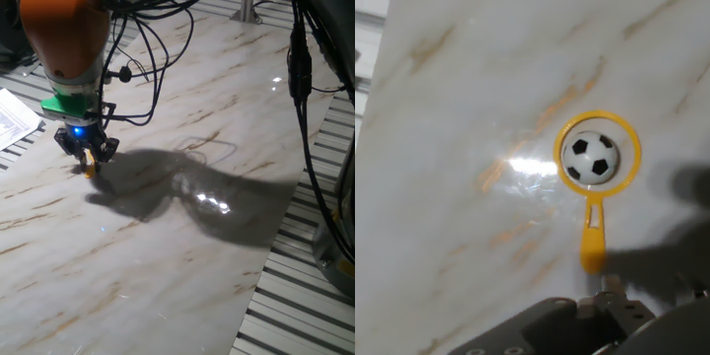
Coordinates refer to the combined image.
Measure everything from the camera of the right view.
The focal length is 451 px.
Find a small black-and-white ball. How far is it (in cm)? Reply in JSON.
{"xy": [592, 156], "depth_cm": 27.8}
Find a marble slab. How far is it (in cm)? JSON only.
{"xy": [444, 119], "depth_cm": 31.9}
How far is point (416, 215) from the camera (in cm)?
31.9
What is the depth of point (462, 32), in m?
0.320
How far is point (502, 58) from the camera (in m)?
0.317
